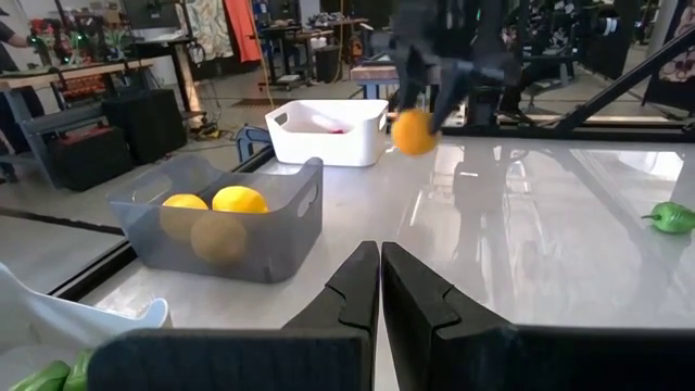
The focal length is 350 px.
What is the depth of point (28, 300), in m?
0.258
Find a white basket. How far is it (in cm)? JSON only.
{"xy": [302, 123], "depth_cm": 69.6}
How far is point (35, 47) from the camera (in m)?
2.873
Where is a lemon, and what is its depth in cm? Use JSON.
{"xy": [237, 199], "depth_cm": 39.0}
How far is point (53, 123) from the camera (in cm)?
275.9
